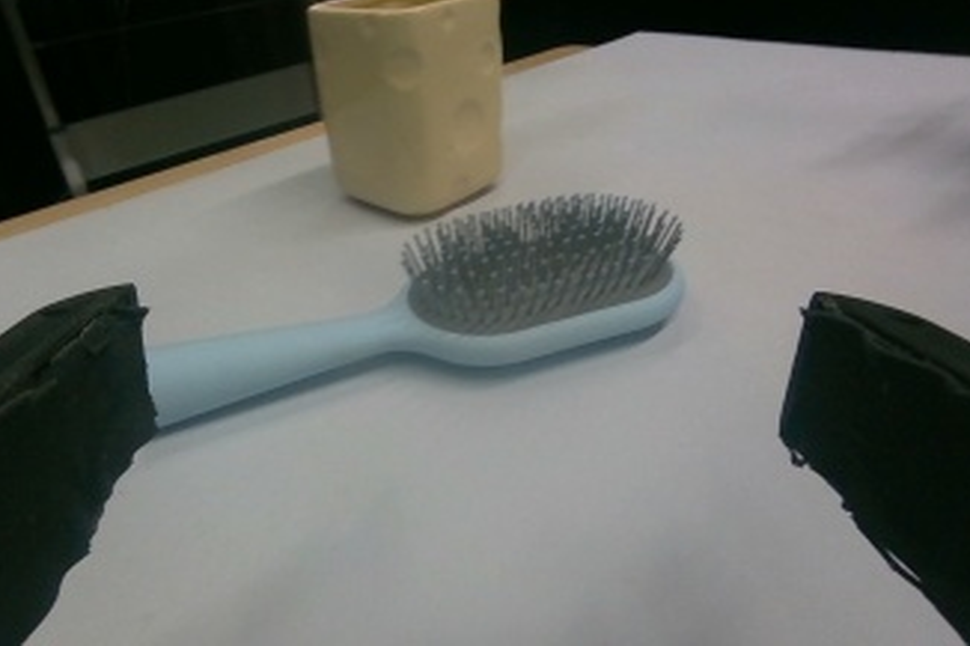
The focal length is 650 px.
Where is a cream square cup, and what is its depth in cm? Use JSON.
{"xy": [409, 96], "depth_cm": 32.3}
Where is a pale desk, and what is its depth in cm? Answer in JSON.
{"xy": [739, 126], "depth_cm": 44.4}
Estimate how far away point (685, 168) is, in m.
0.391
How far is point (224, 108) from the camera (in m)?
1.862
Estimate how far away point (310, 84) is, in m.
1.997
